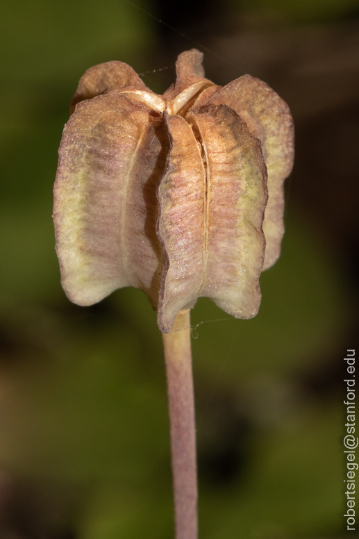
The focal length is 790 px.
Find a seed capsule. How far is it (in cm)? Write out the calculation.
Location: (172, 189)
Opposite edges: (135, 285), (201, 55)
Apparent span = √((201 − 135)² + (285 − 55)²) = 239 px
Real span ≈ 1.9 cm
Depth = focal length × real span / apparent span = 790 × 1.9 / 239 = 6.3 cm
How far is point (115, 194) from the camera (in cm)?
6.4
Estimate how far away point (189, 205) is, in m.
0.06
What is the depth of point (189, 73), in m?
0.07
